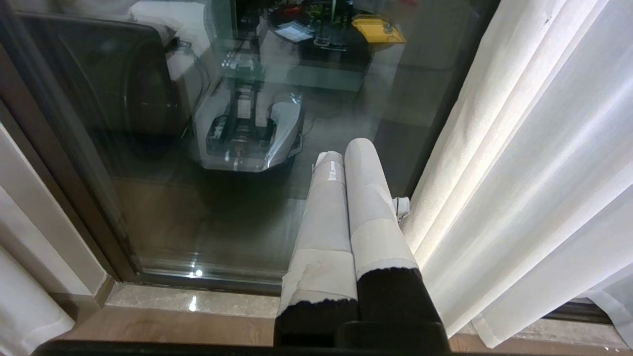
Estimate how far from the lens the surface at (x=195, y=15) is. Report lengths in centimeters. about 52.6 cm
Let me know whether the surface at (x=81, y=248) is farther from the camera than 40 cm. yes
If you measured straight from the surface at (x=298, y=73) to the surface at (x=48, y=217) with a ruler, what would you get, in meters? about 0.763 m
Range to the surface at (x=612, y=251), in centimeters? about 61.2 cm
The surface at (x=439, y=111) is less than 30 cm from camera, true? no
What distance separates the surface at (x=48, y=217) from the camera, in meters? about 0.821 m
